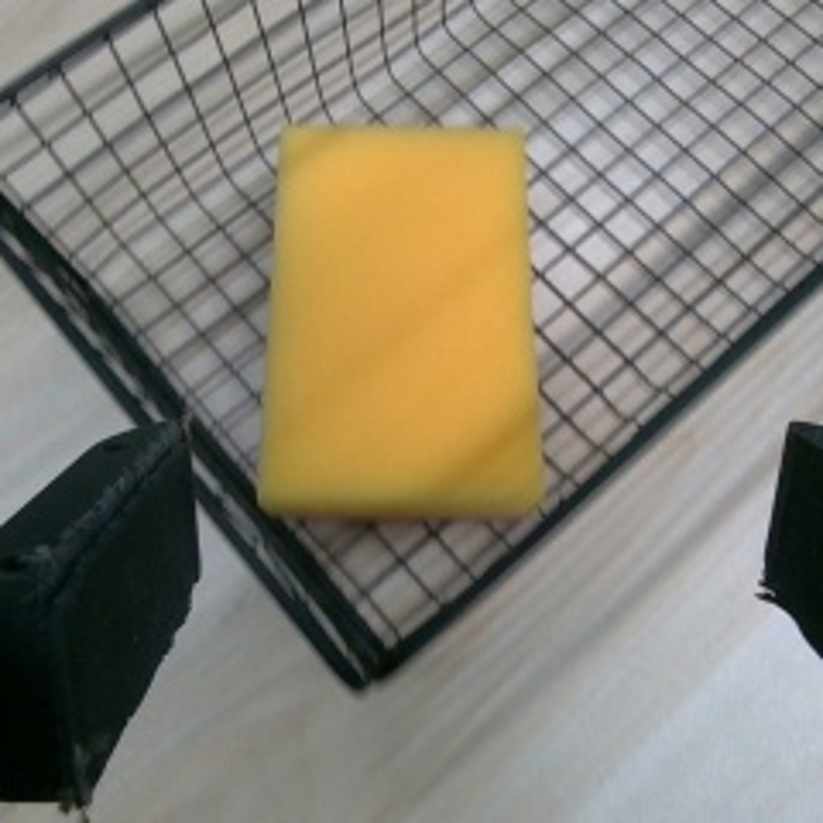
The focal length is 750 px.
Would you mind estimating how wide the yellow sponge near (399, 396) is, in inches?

I'd put it at 2.5 in.

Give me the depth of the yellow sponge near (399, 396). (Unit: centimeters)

Its depth is about 18.1 cm.

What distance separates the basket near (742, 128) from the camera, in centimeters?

Its depth is about 24.4 cm.

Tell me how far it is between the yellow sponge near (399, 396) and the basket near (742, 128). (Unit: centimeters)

My estimate is 15.6 cm.

